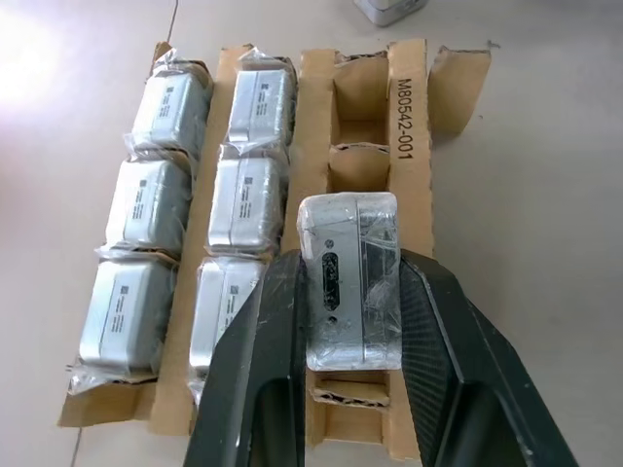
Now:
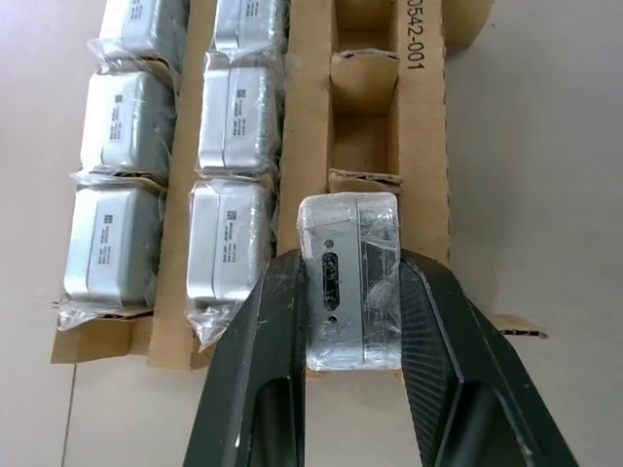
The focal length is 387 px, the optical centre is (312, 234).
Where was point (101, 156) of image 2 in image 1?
[123, 232]
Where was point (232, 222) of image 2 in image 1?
[234, 296]
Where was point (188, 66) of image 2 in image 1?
[205, 155]
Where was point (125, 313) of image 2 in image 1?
[131, 379]
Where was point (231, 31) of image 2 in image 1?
[242, 127]
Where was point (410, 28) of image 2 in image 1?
[400, 123]
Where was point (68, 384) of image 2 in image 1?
[71, 449]
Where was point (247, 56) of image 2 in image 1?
[255, 149]
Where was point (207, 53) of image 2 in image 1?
[222, 145]
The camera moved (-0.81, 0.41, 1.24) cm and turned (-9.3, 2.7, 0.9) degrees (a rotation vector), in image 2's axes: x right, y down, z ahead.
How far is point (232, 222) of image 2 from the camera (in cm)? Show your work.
Same point in image 1: (234, 296)
Lens distortion: small
With the camera's turn undone = (234, 296) rotated by (9.3, -2.7, -0.9) degrees = (216, 234)
Parallax in x = 216 - 232 = -16 px
Pixels from centre = 216 - 312 = -96 px
Depth = (focal length * move right - pixels from centre * move ahead) / parallax = (387 * (-0.81) - (-96) * 1.24) / (-16) = (-313.47 - (-119.04)) / (-16) = -194.43 / (-16) = 12.2 cm
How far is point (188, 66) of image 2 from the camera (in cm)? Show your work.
Same point in image 1: (205, 155)
Lens distortion: small
With the camera's turn undone = (205, 155) rotated by (9.3, -2.7, -0.9) degrees = (177, 87)
Parallax in y = 87 - 66 = 21 px
Pixels from centre = 87 - 234 = -147 px
Depth = (focal length * move down - pixels from centre * move ahead) / parallax = (387 * 0.41 - (-147) * 1.24) / 21 = (158.67 - (-182.28)) / 21 = 340.95 / 21 = 16.2 cm
